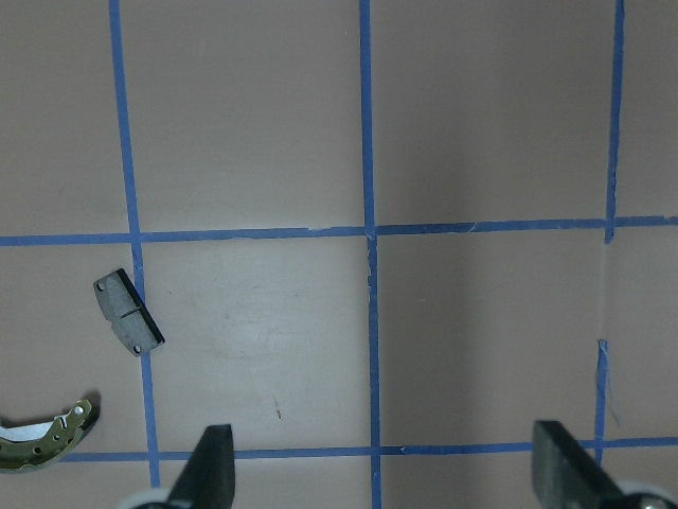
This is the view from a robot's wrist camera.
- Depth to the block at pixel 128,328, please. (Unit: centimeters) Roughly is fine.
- Around 51 cm
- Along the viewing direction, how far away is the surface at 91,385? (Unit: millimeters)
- Around 523 mm
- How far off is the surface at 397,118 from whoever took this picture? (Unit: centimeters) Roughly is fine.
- Around 48 cm
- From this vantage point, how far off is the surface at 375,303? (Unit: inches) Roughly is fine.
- Around 20 in
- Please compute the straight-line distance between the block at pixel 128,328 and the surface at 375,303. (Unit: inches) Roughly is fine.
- Around 10 in
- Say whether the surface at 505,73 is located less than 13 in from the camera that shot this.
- No
